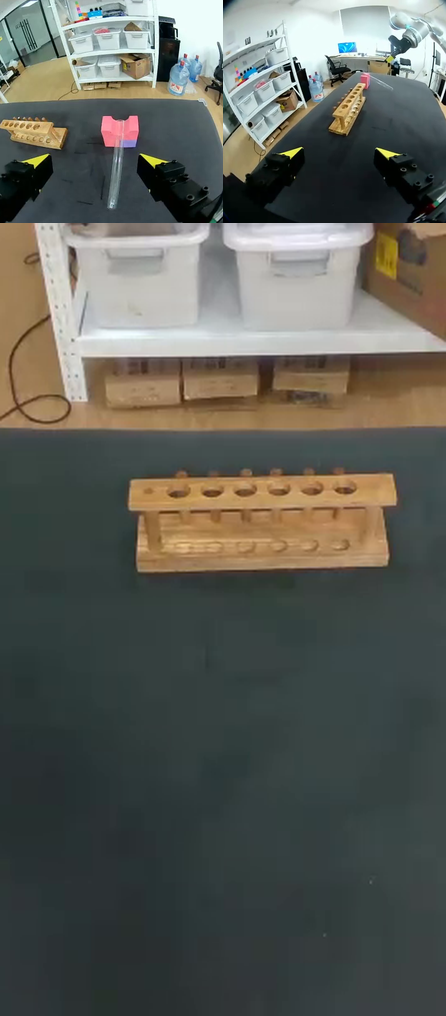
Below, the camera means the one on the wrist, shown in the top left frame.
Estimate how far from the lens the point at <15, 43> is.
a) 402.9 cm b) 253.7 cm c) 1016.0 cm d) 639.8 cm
b
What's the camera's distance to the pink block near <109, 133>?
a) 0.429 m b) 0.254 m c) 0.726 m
b
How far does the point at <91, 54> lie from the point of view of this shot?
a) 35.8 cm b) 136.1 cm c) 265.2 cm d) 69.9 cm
b
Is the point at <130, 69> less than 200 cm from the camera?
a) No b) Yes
b
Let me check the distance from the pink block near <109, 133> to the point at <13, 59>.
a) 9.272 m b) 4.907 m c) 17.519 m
b
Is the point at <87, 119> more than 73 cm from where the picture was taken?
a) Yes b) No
b
